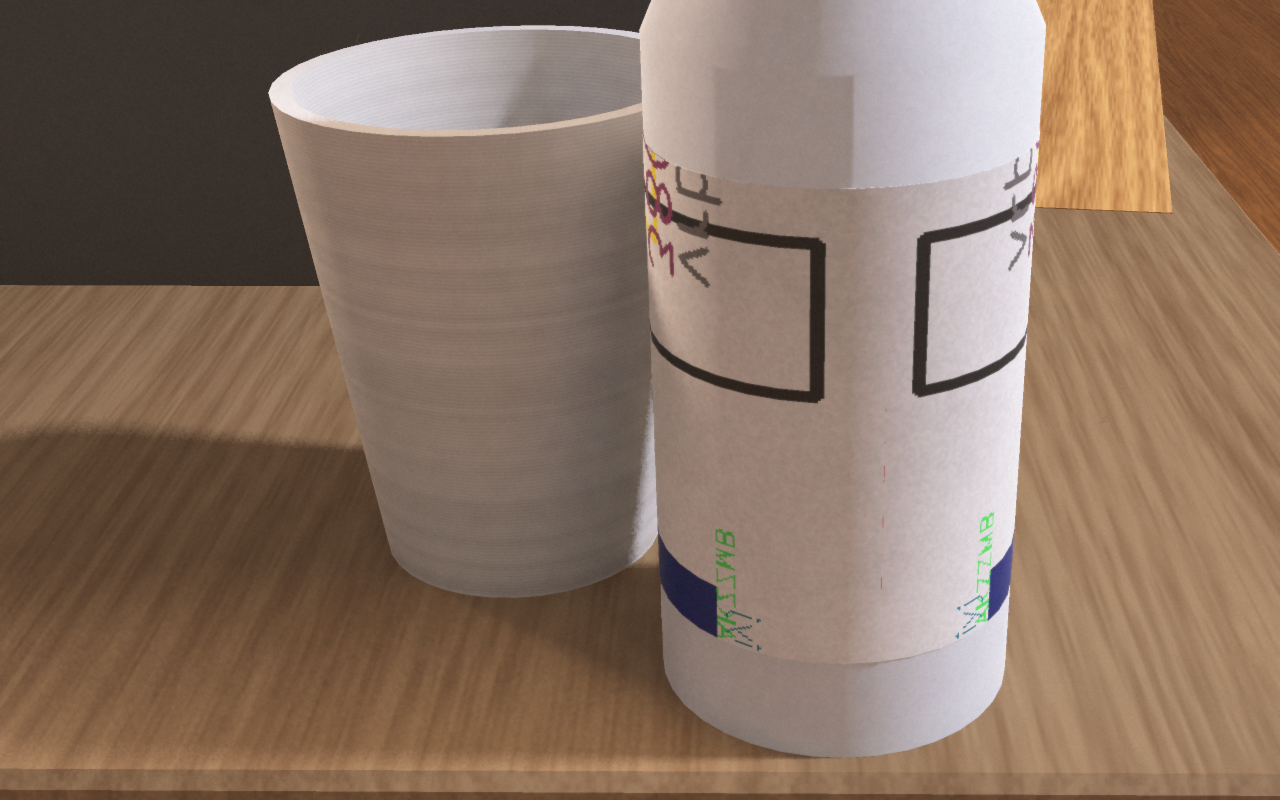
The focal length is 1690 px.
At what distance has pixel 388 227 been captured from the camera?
233 mm

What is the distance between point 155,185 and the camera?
1.268 ft

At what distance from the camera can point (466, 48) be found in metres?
0.280

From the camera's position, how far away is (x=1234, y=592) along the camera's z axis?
258 millimetres

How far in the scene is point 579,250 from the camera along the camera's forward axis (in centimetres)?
23.6

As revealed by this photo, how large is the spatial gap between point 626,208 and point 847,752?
0.080 meters

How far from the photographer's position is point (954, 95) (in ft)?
0.621

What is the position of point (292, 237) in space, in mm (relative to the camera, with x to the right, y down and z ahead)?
(-80, -37, 389)

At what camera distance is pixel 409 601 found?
0.265 metres

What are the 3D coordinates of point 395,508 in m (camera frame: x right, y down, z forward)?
(-0.039, 0.017, 0.266)

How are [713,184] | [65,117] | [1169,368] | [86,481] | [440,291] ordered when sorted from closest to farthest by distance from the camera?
[713,184], [440,291], [86,481], [1169,368], [65,117]

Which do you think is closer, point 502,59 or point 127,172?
point 502,59

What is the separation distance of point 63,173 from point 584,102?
16.4 centimetres

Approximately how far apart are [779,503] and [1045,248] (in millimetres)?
209

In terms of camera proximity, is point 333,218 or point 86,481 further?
point 86,481

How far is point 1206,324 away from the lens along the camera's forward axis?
0.353m

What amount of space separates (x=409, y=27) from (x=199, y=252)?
0.248 feet

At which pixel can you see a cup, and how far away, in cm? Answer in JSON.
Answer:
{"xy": [487, 293], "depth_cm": 23.6}
